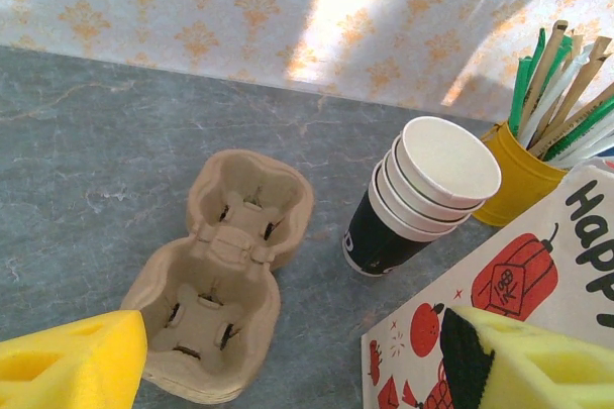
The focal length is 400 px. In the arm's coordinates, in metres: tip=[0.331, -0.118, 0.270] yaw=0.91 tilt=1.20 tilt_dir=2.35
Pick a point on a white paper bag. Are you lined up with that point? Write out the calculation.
White paper bag: at (543, 251)
Spot straight below the gripper: below the image
Offset right in the image ≈ 0.137 m
Offset up in the image ≈ 0.065 m
Image right, in the arm's axes = (cos(yaw), sin(yaw)) = (cos(0.91), sin(0.91)) = (0.614, 0.790)
Image up, in the arm's axes = (-sin(yaw), cos(yaw)) = (-0.790, 0.614)
Move = offset right × image right + offset up × image up = 0.137 × (0.614, 0.790) + 0.065 × (-0.790, 0.614) = (0.033, 0.148) m
New position = tip + move = (0.331, -0.118) + (0.033, 0.148) = (0.364, 0.030) m
Length of the move = √(0.033² + 0.148²) = 0.152 m
Lined up (within 0.02 m)? 0.152 ≥ 0.02, so no
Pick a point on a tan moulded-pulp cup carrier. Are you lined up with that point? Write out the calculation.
Tan moulded-pulp cup carrier: at (220, 272)
Spot straight below the gripper: below the image
Offset right in the image ≈ 0.003 m
Offset up in the image ≈ 0.119 m
Image right, in the arm's axes = (cos(yaw), sin(yaw)) = (cos(0.91), sin(0.91)) = (0.614, 0.790)
Image up, in the arm's axes = (-sin(yaw), cos(yaw)) = (-0.790, 0.614)
Move = offset right × image right + offset up × image up = 0.003 × (0.614, 0.790) + 0.119 × (-0.790, 0.614) = (-0.092, 0.075) m
New position = tip + move = (0.331, -0.118) + (-0.092, 0.075) = (0.239, -0.043) m
Length of the move = √((-0.092)² + 0.075²) = 0.119 m
Lined up (within 0.02 m)? 0.119 ≥ 0.02, so no
